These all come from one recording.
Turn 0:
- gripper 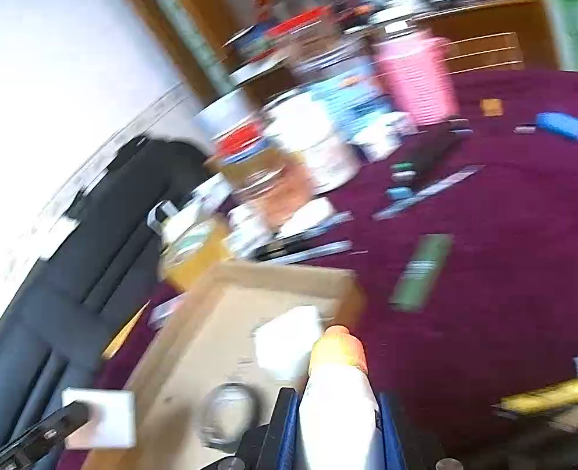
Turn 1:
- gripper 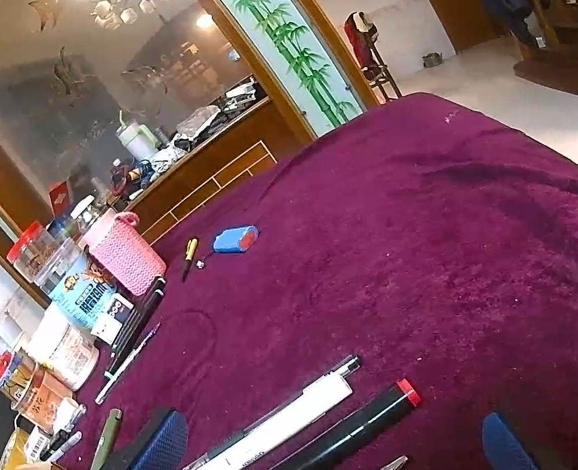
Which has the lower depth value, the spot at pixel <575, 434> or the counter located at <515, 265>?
spot at pixel <575, 434>
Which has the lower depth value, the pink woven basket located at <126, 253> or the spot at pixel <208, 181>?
pink woven basket located at <126, 253>
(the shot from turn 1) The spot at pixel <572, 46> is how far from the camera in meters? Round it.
1.82
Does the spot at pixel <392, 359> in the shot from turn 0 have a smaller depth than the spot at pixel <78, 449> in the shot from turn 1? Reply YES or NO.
YES.
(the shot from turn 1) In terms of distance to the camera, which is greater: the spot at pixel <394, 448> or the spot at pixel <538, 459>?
spot at pixel <394, 448>
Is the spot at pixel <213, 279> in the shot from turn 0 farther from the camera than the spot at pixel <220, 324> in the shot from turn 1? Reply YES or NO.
YES.
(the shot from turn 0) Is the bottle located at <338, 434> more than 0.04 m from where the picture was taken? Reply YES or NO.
YES.
